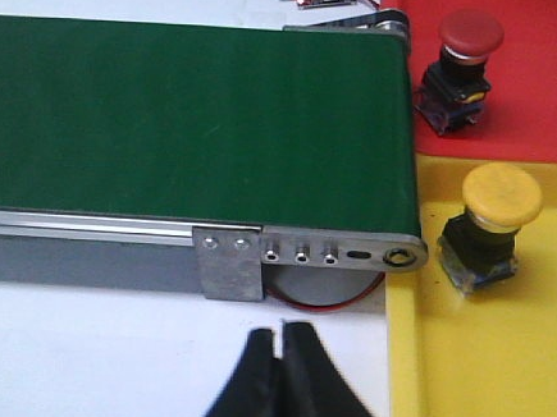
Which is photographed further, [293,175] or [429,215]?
[429,215]

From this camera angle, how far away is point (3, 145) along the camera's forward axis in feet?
1.088

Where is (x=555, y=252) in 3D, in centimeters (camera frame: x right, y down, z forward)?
(16.4, 2.6, 37.6)

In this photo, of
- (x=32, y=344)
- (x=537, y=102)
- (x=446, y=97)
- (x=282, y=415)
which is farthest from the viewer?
(x=537, y=102)

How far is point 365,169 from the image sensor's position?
32.5 cm

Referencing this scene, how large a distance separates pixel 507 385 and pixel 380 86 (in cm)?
17.5

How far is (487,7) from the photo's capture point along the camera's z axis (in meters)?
0.509

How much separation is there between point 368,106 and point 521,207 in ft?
0.328

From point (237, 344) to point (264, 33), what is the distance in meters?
0.187

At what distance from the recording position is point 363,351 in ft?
1.121

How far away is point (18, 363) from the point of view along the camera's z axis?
337mm

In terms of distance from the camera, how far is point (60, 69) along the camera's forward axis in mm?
366

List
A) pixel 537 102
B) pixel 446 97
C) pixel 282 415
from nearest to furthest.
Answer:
pixel 282 415
pixel 446 97
pixel 537 102

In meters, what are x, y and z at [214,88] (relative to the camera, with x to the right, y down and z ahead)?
(-0.036, -0.068, 0.358)

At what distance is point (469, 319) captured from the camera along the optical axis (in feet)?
1.151

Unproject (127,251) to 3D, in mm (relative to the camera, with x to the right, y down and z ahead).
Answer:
(-90, 26, 376)

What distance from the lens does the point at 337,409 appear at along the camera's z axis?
0.084 meters

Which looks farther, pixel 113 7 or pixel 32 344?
pixel 113 7

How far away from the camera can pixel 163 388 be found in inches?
12.94

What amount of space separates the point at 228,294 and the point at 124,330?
60 millimetres

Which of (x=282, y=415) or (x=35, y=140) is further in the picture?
(x=35, y=140)

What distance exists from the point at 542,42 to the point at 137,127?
0.323 meters

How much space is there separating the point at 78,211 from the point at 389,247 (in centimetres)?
15.1
